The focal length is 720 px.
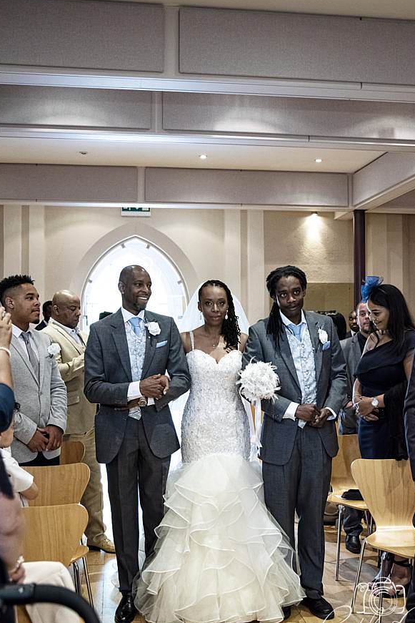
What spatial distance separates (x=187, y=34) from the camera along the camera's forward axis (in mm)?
4855

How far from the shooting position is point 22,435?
13.2ft

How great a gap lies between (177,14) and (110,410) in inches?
107

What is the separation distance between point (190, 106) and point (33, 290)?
2.48 m

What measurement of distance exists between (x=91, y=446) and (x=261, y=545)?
2.04 meters

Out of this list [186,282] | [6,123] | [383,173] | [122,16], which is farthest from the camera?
[186,282]

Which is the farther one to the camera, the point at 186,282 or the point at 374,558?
the point at 186,282

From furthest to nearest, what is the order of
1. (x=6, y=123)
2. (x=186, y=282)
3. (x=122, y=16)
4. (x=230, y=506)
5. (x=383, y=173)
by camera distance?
(x=186, y=282)
(x=383, y=173)
(x=6, y=123)
(x=122, y=16)
(x=230, y=506)

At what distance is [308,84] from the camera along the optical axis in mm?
4953

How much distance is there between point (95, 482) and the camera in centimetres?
533

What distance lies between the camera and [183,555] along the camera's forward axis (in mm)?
3681

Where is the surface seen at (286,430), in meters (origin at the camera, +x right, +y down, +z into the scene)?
(0.44, 0.67, 4.03)

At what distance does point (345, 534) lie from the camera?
18.5 ft

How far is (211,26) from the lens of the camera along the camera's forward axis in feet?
16.0

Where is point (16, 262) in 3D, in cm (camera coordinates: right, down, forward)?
(-298, -76, 1119)

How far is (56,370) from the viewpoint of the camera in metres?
4.44

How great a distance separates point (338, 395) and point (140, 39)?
2.69 metres

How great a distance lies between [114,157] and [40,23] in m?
4.12

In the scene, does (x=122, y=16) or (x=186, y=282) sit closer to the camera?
(x=122, y=16)

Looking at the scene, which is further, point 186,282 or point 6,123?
point 186,282

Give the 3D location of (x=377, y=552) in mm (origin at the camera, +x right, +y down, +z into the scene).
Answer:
(1186, 1679, 4984)

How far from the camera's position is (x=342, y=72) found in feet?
16.4

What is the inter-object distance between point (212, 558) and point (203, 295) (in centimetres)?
147
